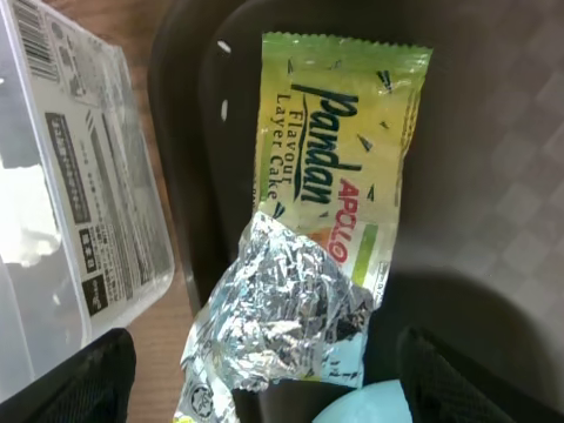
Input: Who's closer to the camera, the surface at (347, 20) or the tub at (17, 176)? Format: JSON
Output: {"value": "tub at (17, 176)"}
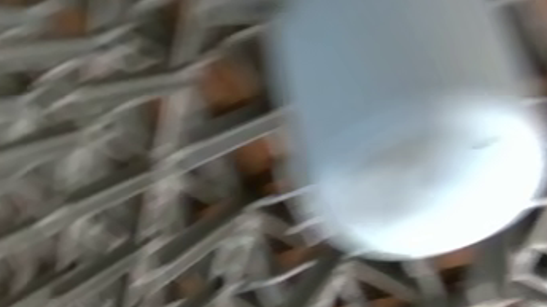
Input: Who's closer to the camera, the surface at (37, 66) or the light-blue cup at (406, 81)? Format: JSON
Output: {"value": "light-blue cup at (406, 81)"}
